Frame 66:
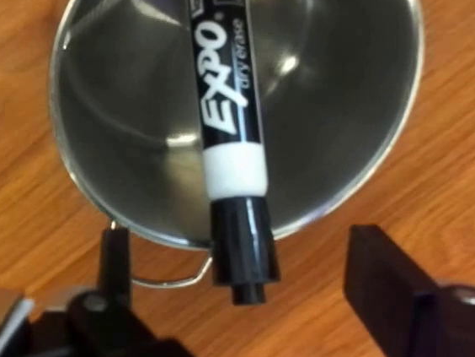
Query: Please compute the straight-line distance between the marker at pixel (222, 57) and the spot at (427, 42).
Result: 10.1 centimeters
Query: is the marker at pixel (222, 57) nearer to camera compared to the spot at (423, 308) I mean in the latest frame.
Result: no
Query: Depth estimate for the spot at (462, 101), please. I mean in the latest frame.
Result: 26.5 centimeters
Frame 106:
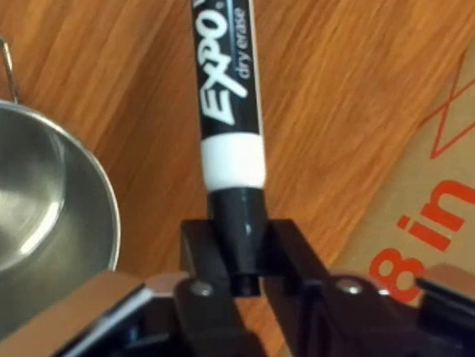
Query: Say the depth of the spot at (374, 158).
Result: 33.5 centimeters
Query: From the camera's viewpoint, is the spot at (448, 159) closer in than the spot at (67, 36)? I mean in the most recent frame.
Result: no
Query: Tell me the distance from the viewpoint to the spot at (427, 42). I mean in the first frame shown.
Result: 24.9 centimeters
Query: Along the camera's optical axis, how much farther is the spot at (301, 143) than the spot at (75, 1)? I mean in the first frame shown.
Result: 6.9 centimeters
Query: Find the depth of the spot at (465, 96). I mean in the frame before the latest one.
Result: 26.4 centimeters
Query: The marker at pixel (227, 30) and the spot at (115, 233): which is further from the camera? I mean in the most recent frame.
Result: the spot at (115, 233)
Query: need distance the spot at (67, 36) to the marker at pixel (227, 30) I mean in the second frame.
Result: 10.7 centimeters
